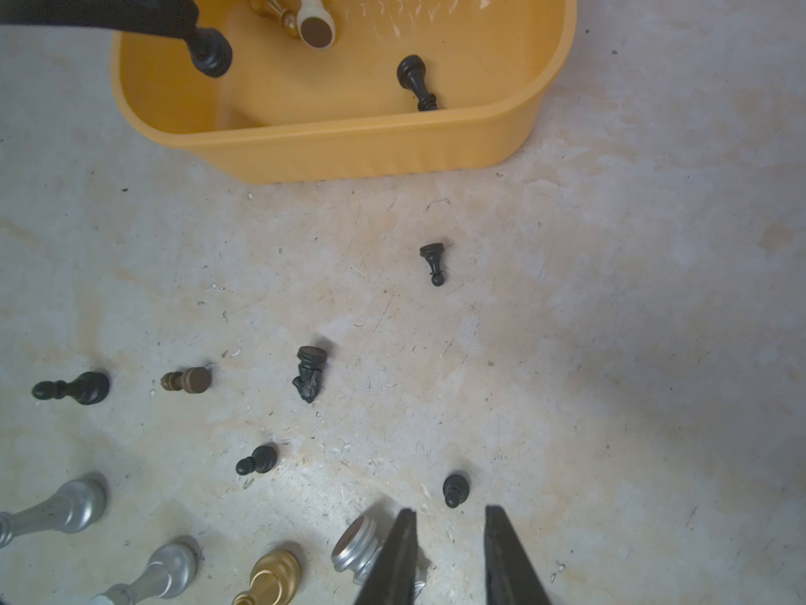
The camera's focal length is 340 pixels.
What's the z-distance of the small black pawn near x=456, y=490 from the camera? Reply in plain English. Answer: Roughly 194 millimeters from the viewpoint.
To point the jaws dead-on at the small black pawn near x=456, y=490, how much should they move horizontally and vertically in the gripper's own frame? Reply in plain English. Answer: Move 1 millimeter right and 82 millimeters down.
